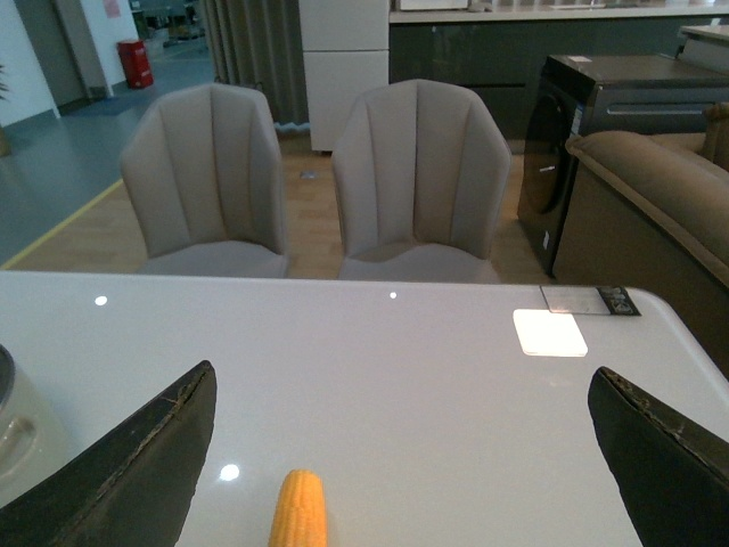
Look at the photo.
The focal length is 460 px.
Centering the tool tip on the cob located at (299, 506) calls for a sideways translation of 6 centimetres left.
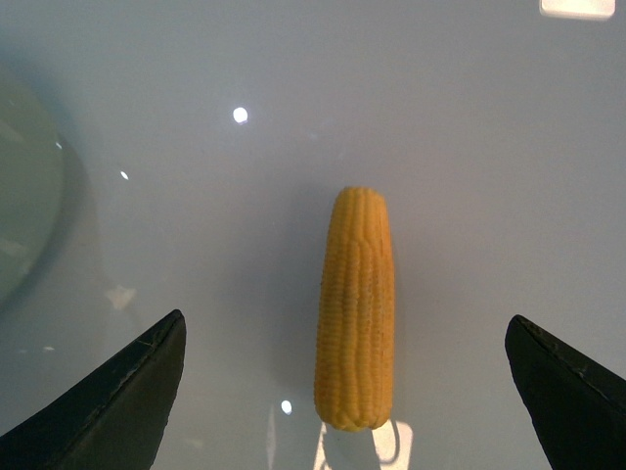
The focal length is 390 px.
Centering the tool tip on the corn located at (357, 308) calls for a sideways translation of 2 centimetres right.
